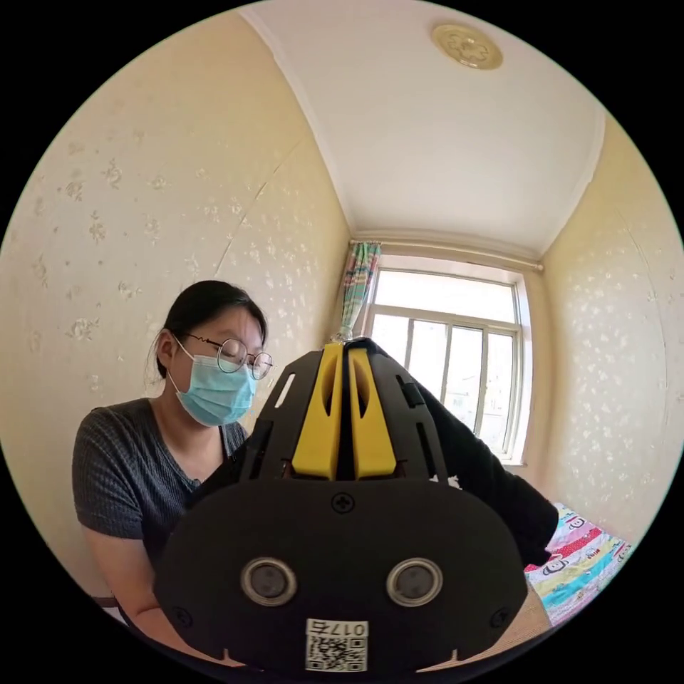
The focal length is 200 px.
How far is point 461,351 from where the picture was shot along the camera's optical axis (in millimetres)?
1904

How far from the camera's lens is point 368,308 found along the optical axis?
2248 mm

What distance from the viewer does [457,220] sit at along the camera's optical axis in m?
1.697

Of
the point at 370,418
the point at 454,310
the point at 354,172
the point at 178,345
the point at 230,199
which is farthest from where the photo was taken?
the point at 454,310

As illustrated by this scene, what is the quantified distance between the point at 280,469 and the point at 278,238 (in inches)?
53.04

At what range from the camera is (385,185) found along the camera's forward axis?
1536 mm

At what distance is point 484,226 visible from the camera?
1626 mm

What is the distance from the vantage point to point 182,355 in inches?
9.86

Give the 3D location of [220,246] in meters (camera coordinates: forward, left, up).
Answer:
(0.755, 0.566, 0.479)

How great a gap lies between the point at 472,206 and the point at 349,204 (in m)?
1.317

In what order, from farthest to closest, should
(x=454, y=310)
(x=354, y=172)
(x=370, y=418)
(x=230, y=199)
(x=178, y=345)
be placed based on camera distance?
(x=454, y=310), (x=354, y=172), (x=230, y=199), (x=178, y=345), (x=370, y=418)

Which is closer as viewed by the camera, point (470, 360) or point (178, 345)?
point (178, 345)

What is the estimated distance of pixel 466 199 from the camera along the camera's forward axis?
4.641 feet

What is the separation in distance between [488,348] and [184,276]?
256.4 centimetres

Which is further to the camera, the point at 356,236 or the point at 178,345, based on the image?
the point at 356,236

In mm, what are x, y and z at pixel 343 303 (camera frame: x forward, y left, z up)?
(2031, -17, 477)

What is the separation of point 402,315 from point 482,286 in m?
1.124

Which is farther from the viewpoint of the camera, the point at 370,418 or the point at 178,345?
the point at 178,345

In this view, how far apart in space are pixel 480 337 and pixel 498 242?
3.955 feet

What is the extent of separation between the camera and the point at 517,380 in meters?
1.634

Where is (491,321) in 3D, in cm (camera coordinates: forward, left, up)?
(186.3, -169.0, 31.0)

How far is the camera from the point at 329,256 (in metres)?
1.821

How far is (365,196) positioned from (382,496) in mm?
2343
